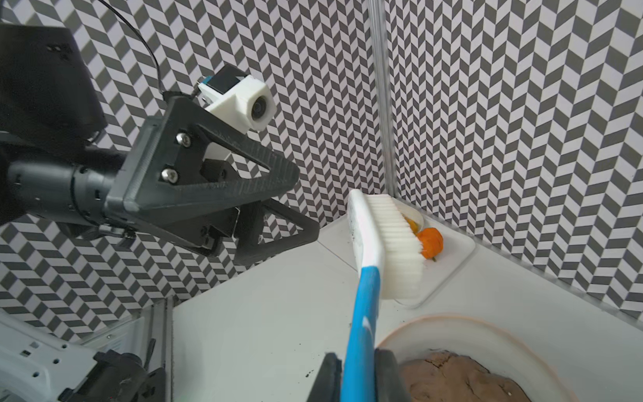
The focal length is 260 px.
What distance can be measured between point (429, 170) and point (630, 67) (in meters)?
0.412

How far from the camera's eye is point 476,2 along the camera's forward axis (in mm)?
463

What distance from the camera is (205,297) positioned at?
2.100 feet

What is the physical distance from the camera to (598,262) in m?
0.422

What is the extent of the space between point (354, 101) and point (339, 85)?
0.064 m

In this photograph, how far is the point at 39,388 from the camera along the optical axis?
319 mm

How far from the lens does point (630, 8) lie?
0.306m

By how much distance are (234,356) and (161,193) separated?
1.500 ft

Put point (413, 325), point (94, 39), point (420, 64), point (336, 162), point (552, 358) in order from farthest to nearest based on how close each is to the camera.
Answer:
point (336, 162) > point (420, 64) > point (94, 39) > point (552, 358) > point (413, 325)

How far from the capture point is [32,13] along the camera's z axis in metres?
0.452

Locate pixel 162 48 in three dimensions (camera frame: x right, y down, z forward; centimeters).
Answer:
(-30.3, -27.2, 53.0)

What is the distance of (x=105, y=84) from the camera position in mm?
512

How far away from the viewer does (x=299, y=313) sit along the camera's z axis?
0.542 metres

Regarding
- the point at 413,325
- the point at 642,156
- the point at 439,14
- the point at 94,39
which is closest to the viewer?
the point at 413,325

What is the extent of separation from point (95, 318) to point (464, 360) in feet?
2.518

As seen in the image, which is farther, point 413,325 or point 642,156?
point 642,156

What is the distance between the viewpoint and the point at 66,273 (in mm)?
579

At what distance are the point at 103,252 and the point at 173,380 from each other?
304mm

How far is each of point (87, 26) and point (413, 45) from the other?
639mm

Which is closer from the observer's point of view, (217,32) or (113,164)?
(113,164)

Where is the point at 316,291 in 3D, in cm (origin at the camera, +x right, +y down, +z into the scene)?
(-0.8, 19.0, 58.1)

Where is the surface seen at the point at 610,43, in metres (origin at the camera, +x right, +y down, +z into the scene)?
(0.389, -0.199, 0.332)

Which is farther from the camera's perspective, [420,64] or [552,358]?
[420,64]
